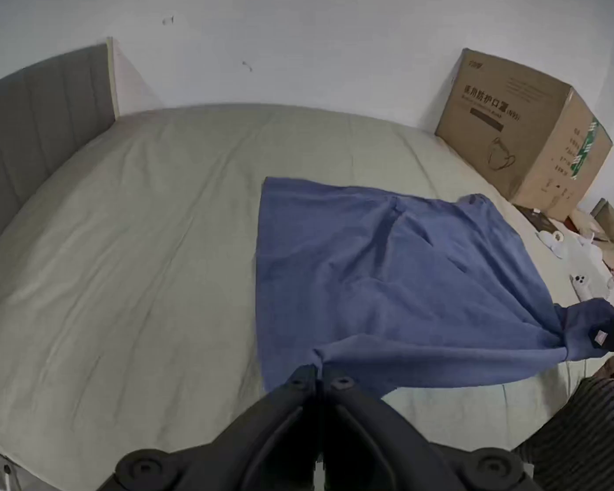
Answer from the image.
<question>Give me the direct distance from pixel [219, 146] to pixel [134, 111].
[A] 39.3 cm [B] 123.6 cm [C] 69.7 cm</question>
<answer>[C]</answer>
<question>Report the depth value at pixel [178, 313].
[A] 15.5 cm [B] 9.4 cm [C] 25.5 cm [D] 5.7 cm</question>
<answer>[C]</answer>
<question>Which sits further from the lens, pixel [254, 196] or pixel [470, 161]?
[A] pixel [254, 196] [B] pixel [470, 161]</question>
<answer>[B]</answer>
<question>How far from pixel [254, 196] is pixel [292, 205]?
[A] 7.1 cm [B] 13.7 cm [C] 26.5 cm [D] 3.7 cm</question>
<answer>[A]</answer>
